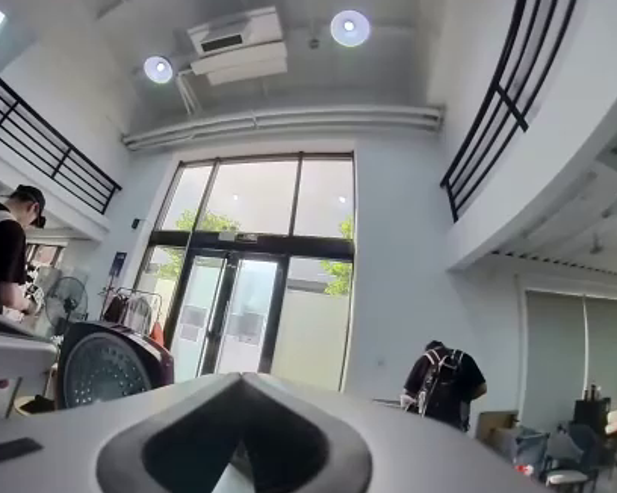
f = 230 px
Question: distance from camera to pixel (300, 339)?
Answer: 112.0 in

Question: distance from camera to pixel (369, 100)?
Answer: 152.7 in

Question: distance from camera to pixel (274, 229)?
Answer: 138.4 in

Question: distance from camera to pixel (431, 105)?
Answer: 132.9 in

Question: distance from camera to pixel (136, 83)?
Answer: 138.7 in

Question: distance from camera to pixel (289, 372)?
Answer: 104.8 in

